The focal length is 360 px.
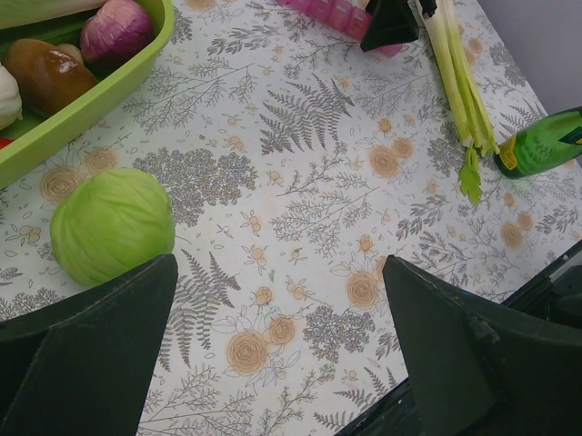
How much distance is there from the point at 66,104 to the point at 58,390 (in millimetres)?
303

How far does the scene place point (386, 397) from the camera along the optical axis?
384 millimetres

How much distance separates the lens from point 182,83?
0.404 m

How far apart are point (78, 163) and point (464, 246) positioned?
46.5 centimetres

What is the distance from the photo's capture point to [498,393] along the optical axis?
0.071 meters

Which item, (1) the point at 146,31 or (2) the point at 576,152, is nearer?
(1) the point at 146,31

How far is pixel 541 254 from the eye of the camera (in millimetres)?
511

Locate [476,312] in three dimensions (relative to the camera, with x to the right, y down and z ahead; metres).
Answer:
(0.047, 0.022, 0.086)

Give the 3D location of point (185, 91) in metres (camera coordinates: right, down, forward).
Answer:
(-0.112, -0.147, 0.402)

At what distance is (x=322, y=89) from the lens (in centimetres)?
46.5

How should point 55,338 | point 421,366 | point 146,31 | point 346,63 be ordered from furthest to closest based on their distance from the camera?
1. point 346,63
2. point 146,31
3. point 421,366
4. point 55,338

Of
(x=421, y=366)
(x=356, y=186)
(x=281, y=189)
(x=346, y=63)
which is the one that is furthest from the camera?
(x=346, y=63)

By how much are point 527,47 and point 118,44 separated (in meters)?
0.675

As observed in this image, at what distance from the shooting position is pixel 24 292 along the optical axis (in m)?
0.303

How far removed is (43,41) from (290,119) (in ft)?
0.847

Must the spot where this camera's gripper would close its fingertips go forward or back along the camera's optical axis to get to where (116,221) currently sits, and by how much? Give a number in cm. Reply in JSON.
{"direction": "forward", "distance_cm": 10.5}

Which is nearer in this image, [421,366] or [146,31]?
[421,366]

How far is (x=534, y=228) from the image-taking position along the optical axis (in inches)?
20.52

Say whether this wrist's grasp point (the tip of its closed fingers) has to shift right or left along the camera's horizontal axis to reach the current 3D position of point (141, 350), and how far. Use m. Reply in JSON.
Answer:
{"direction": "left", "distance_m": 0.044}

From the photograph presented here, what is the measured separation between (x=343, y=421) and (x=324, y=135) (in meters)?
0.322

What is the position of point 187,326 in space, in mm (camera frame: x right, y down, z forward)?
(-91, 100, 336)

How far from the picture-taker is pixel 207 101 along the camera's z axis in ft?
1.338

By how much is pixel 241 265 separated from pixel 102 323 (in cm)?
27.9

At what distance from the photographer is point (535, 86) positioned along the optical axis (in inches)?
25.06

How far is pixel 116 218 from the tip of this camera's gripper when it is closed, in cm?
16.0

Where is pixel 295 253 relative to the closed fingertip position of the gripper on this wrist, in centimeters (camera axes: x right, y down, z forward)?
(1.4, 1.8, 24.1)

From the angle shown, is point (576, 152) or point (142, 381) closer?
point (142, 381)
